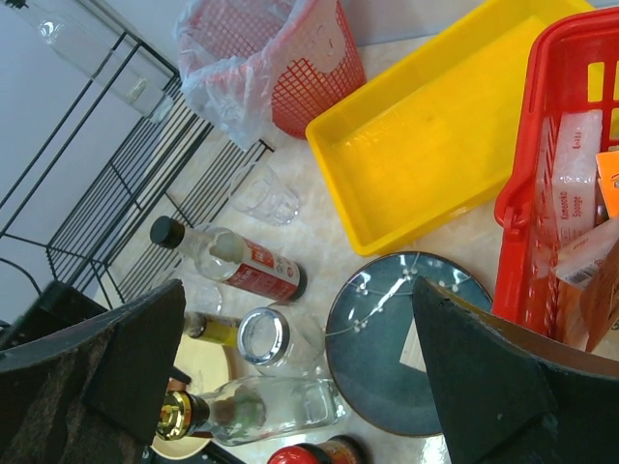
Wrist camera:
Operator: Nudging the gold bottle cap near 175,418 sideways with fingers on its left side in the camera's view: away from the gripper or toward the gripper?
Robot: toward the gripper
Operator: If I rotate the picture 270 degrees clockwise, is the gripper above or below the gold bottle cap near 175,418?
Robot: above
